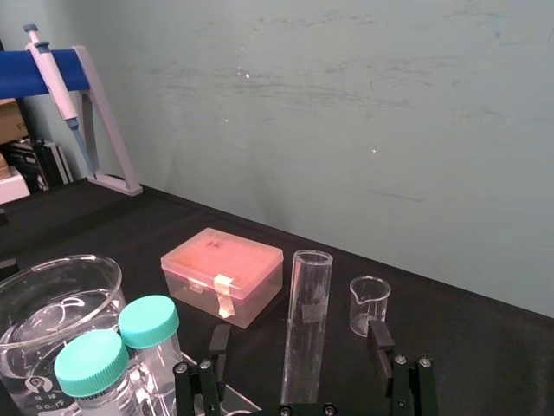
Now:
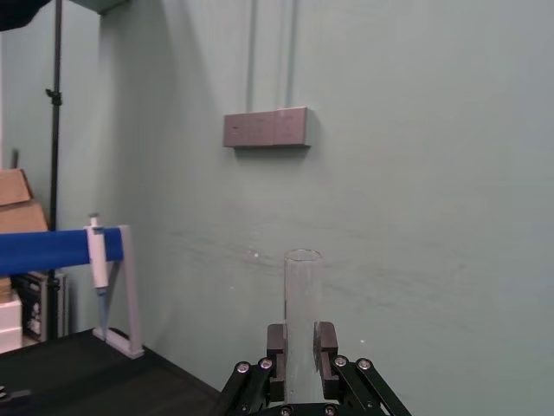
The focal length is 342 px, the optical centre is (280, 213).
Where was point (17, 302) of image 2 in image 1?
[19, 177]
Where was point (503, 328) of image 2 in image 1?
[540, 106]
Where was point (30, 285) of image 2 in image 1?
[26, 159]
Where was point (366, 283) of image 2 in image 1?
[376, 83]
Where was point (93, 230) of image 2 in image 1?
[37, 47]
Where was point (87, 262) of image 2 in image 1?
[46, 91]
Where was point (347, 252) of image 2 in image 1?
[352, 48]
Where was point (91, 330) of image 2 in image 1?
[86, 178]
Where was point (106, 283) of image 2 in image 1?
[74, 114]
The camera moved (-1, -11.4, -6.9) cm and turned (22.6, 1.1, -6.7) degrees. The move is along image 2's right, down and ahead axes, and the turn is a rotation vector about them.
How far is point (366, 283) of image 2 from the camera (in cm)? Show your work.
Match in image 1: (376, 83)
Lens distortion: small
With the camera's turn undone = (376, 83) rotated by (-22.6, -1.1, 6.7) degrees = (369, 234)
Shift in y = 234 − 283 = -49 px
Pixels from centre = 234 − 213 = 21 px
Depth = (focal length × move down − pixels from centre × move ahead) / shift = (342 × (-11.4) − 21 × (-6.9)) / (-49) = (-3898.8 − (-144.9)) / (-49) = -3753.9 / (-49) = 76.6 cm
